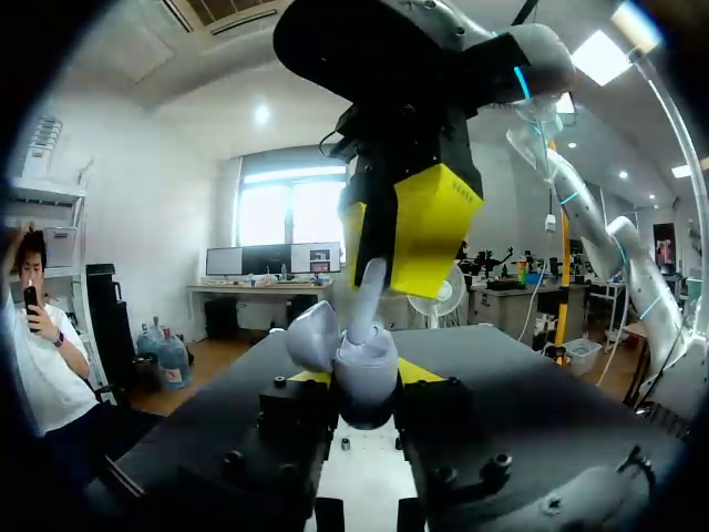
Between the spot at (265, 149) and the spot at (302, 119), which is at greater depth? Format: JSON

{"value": "spot at (265, 149)"}

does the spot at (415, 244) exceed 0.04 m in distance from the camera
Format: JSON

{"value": true}

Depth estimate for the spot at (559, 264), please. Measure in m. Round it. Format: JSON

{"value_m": 2.2}

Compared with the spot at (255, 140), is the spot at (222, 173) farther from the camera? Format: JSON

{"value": true}

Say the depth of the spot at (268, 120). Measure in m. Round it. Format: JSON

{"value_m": 2.1}

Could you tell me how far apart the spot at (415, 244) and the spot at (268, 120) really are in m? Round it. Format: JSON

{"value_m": 2.8}

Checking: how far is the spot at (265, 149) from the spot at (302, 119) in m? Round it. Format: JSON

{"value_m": 0.9}

